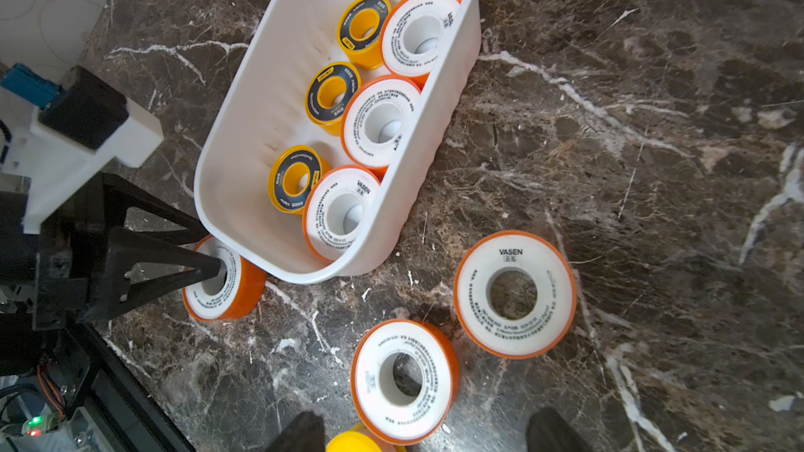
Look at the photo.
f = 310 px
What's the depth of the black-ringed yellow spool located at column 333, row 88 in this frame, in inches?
10.8in from the camera.
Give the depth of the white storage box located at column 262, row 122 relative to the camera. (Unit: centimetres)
It's about 26.3cm away.
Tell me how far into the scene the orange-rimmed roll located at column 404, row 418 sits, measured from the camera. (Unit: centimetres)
That's 19.6cm.
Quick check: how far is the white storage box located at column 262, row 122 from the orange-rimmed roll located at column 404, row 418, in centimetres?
They're about 24.5cm apart.
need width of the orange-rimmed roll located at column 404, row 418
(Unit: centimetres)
About 7.3cm across.
